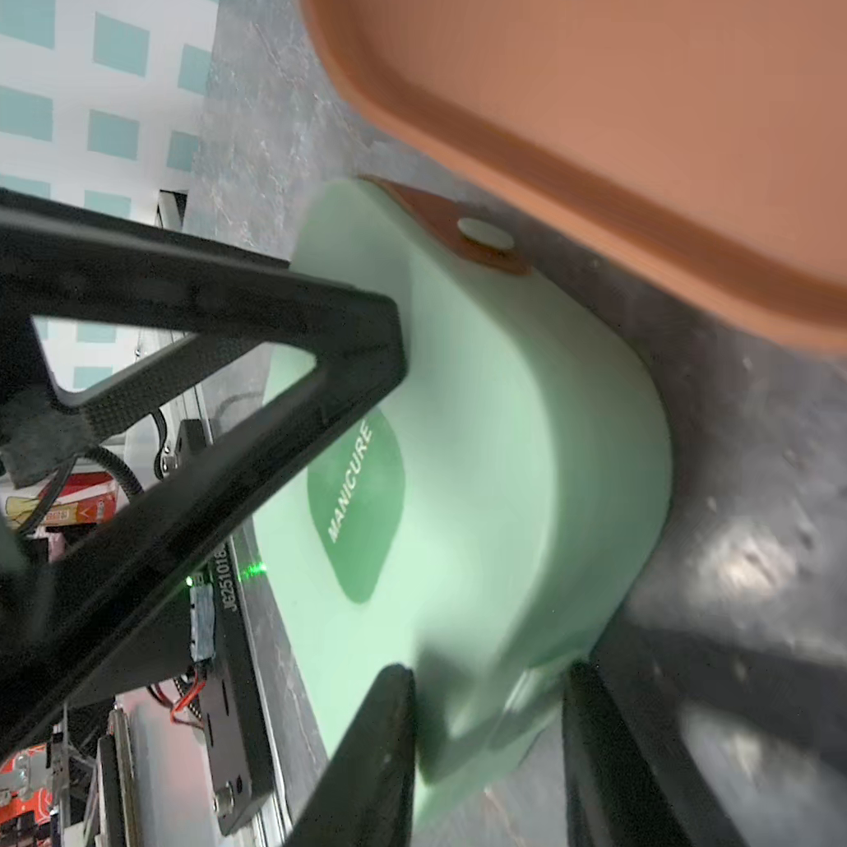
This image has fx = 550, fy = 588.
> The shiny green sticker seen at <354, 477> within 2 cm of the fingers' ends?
No.
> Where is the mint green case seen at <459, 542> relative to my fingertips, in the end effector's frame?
Left 0.6 cm, up 2.7 cm, forward 1.0 cm.
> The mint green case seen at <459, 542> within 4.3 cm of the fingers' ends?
Yes.
